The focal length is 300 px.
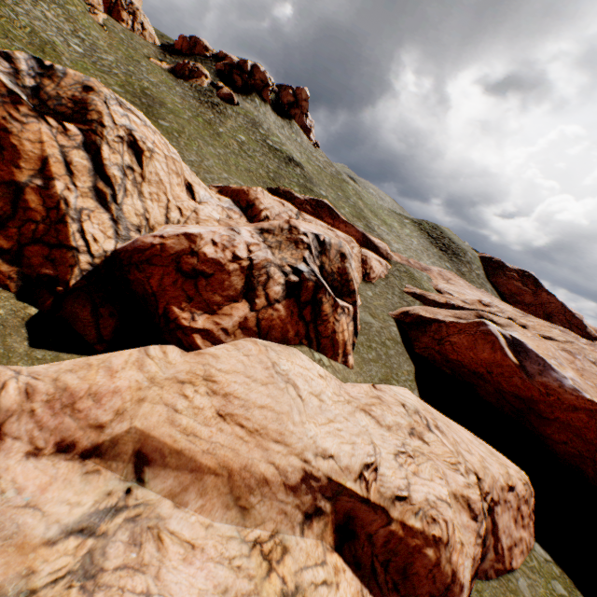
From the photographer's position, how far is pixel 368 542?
9578 mm

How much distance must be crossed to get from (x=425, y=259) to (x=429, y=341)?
29.5 metres

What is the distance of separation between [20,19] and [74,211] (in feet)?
114

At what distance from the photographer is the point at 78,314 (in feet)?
40.8

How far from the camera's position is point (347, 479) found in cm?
1029

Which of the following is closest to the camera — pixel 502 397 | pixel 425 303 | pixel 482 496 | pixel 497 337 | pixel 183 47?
pixel 482 496

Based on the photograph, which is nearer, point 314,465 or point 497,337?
point 314,465

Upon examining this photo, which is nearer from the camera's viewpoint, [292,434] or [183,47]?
[292,434]

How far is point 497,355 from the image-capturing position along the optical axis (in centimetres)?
2216

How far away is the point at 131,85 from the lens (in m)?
36.2

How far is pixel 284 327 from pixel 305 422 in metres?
5.33

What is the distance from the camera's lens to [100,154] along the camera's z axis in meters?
14.8

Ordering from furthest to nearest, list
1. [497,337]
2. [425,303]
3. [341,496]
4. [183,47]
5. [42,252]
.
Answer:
[183,47]
[425,303]
[497,337]
[42,252]
[341,496]

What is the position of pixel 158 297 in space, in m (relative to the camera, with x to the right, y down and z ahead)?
(-6.30, -0.06, 13.39)

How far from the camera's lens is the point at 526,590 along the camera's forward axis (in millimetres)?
13852

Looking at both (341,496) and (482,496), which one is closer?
(341,496)

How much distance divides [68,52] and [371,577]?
50690 millimetres

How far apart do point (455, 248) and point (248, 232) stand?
54.9 m

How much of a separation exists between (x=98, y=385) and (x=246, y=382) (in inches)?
196

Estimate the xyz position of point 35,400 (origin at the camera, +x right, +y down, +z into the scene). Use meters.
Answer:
(-8.09, 3.15, 9.20)

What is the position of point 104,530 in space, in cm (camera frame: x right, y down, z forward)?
(-465, 557, 717)

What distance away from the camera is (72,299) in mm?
12422

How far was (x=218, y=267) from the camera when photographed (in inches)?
572
